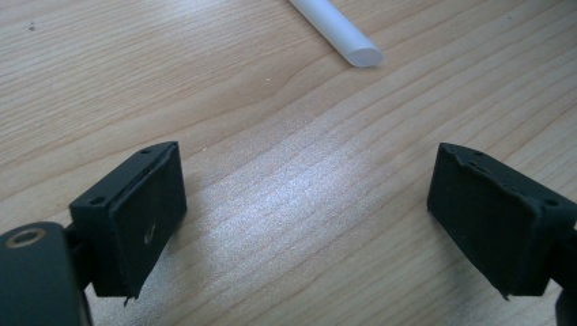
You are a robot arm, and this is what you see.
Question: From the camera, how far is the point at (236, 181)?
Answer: Approx. 105 millimeters

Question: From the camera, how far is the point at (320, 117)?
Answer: Approx. 116 millimeters

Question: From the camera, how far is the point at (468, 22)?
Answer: Approx. 139 millimeters

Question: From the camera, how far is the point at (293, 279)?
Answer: Approx. 92 millimeters

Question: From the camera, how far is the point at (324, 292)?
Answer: Approx. 90 millimeters

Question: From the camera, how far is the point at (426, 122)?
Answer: Approx. 116 millimeters

